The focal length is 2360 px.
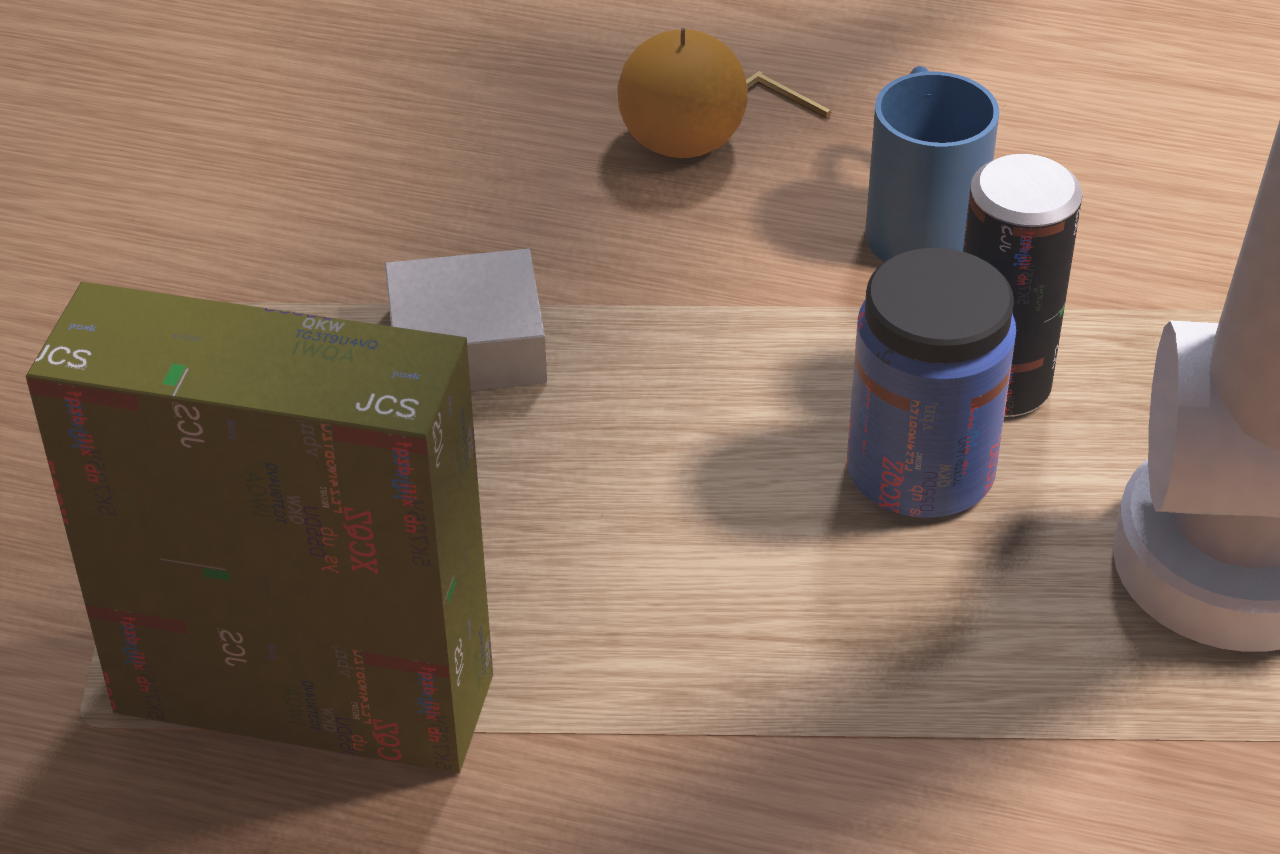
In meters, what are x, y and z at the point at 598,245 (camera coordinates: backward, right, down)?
(-1.305, -0.023, -0.100)

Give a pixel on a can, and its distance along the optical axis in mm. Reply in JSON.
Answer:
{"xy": [1030, 257], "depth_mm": 1125}

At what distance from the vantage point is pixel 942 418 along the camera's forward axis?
110.0cm

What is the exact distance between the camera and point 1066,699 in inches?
42.30

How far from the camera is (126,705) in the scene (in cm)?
106.5

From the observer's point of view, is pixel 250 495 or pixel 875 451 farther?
pixel 875 451

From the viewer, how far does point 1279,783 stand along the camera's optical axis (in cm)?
104.1

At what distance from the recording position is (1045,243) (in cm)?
112.0

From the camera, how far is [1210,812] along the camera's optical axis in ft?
3.380

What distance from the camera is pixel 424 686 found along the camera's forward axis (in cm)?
100.7

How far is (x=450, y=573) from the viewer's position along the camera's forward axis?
97.1 centimetres

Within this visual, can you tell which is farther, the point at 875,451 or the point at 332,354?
the point at 875,451

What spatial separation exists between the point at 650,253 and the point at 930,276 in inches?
9.34

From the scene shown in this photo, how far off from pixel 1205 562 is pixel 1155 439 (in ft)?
0.200

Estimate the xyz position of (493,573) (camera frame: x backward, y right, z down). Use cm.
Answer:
(-113.2, -7.0, 7.0)

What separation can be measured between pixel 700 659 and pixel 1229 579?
24.4 centimetres

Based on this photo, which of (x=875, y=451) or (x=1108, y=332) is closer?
(x=875, y=451)

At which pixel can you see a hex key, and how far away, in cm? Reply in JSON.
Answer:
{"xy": [788, 94], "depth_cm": 139.6}

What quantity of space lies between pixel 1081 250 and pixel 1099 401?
120 mm
